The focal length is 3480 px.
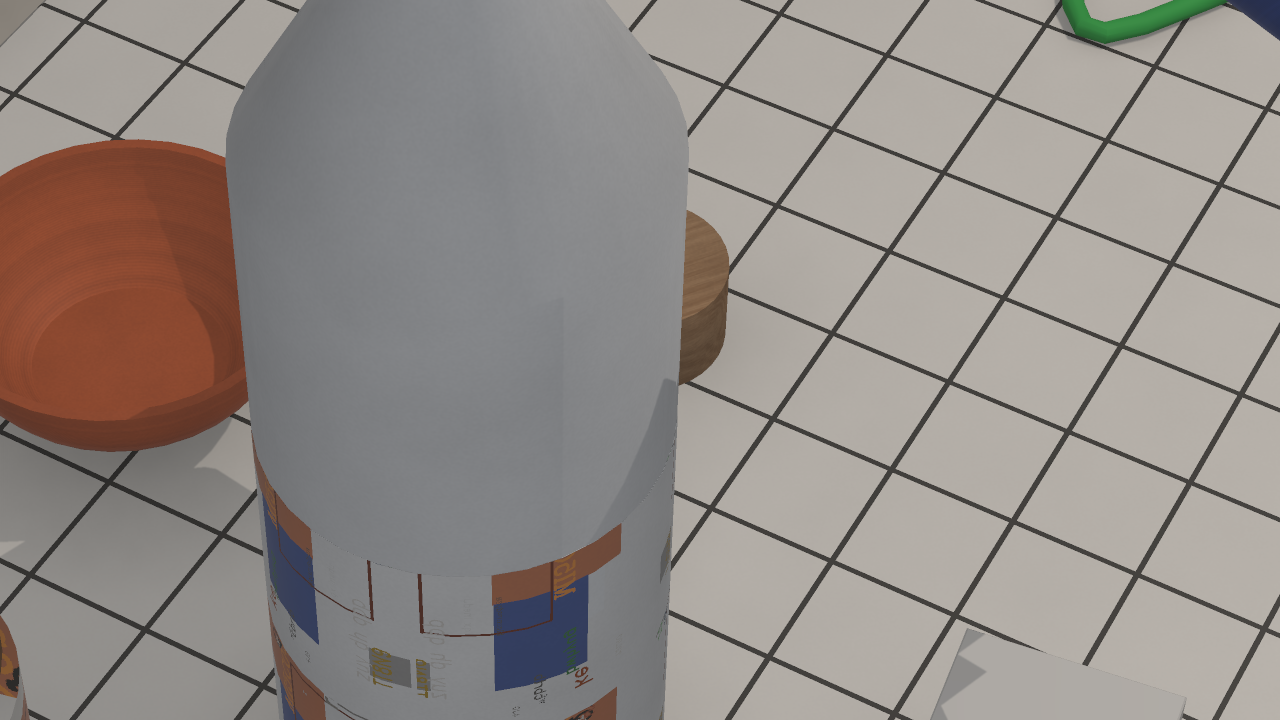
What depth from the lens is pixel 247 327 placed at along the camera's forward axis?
0.676 metres

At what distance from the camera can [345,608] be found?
0.708 meters

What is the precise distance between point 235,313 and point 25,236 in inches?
2.35

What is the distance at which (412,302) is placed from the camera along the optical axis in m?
0.631

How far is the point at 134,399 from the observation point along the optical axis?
916mm

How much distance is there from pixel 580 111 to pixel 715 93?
1.235 ft

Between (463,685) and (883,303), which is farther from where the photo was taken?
(883,303)

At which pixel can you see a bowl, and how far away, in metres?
(119, 296), 0.940 metres

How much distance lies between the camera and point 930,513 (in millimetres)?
902

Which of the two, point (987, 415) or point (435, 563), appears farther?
point (987, 415)

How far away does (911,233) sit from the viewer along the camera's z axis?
3.174ft

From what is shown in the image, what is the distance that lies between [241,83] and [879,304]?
198 millimetres

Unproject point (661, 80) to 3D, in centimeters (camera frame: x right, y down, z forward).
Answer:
(0.4, -5.3, 66.2)

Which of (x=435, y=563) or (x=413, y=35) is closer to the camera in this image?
(x=413, y=35)

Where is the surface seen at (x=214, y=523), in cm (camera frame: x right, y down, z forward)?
(-10.9, 4.2, 89.5)

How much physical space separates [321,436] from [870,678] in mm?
238

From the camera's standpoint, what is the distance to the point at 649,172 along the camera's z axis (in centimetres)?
64.4

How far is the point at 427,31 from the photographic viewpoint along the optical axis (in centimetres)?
61.3
